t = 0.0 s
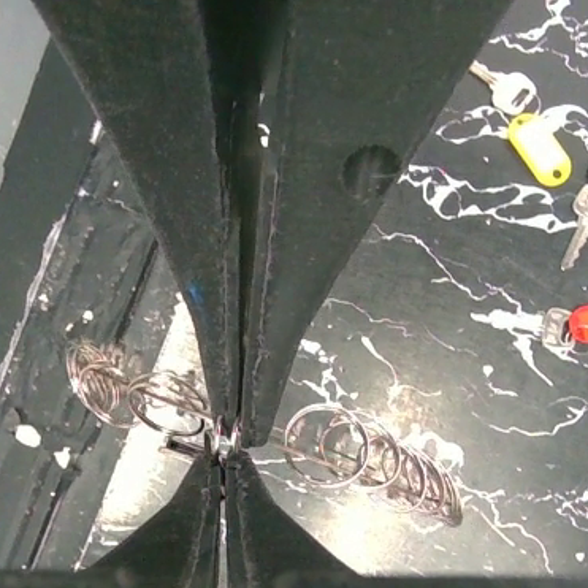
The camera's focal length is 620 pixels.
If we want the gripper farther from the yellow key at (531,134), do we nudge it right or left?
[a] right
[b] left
b
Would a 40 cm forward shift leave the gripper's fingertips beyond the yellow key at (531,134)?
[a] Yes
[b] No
a
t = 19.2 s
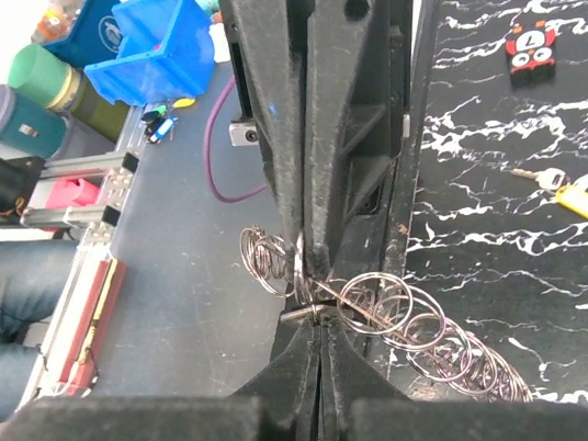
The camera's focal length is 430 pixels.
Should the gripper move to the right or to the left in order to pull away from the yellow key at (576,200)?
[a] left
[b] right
a
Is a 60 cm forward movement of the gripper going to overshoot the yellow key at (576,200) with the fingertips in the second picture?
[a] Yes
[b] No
a
